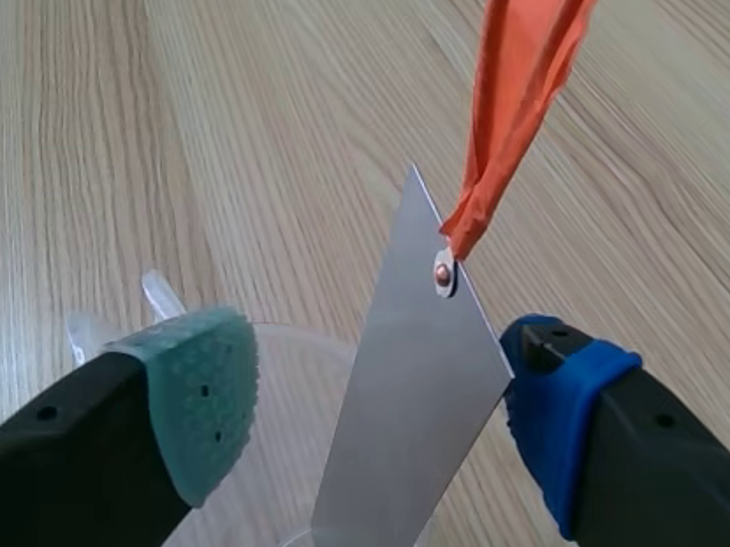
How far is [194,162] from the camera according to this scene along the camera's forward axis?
0.357 meters

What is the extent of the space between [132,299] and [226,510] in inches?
4.44

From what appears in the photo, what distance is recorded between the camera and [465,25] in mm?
380

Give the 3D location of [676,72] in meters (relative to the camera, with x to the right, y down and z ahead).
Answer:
(0.149, -0.097, 0.322)

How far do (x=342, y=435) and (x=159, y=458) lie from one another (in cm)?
6.5

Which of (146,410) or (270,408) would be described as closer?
(146,410)

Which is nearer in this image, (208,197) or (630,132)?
(630,132)

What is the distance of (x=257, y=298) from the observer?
0.295 metres

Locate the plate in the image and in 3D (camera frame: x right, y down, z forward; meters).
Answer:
(405,414), at (0.008, 0.027, 0.129)

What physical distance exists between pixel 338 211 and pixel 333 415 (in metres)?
0.101

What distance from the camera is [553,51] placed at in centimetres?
7.2

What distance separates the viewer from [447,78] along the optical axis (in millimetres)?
355

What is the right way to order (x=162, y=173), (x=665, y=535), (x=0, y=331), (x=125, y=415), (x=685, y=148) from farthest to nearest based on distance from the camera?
(x=162, y=173)
(x=0, y=331)
(x=685, y=148)
(x=125, y=415)
(x=665, y=535)

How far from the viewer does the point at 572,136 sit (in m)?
0.312

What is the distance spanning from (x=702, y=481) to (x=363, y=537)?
0.105m

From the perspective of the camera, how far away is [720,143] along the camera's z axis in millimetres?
290

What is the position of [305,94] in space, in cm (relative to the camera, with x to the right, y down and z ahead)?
(-3.0, -9.3, 37.2)

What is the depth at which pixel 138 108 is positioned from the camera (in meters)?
0.396
